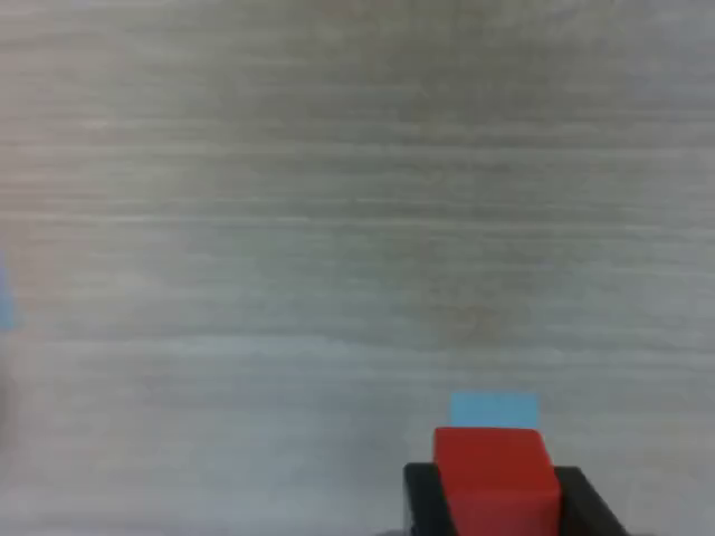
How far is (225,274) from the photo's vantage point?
206 mm

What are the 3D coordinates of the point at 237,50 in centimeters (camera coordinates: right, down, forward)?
(-3.1, -5.7, 18.0)

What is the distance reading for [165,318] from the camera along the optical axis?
21.4cm

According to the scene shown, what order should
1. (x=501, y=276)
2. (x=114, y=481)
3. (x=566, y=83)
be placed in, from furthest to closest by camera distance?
(x=114, y=481) > (x=501, y=276) > (x=566, y=83)

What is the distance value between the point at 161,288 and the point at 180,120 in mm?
53

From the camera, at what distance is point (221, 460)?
234mm

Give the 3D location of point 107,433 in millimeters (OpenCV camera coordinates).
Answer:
(-84, 56, 234)

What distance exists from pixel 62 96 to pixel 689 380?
7.79 inches

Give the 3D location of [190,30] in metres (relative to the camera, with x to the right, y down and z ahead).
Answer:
(-0.043, -0.062, 0.179)

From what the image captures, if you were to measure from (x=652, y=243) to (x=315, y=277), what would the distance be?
9.6 cm

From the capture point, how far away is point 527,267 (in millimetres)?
196

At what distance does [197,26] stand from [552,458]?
168 mm

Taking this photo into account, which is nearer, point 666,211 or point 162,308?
point 666,211

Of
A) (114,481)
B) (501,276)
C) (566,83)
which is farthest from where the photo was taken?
(114,481)

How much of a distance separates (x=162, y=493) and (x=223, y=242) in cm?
9.9

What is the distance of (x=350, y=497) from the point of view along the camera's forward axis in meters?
0.235

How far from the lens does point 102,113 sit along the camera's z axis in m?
0.190

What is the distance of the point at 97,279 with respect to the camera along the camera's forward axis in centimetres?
21.1

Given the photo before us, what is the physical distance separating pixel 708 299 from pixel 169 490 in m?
0.185

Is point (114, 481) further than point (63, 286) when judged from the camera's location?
Yes

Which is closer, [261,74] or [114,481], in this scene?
[261,74]

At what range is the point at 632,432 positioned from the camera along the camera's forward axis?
0.215 metres

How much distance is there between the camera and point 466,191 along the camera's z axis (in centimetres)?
18.9
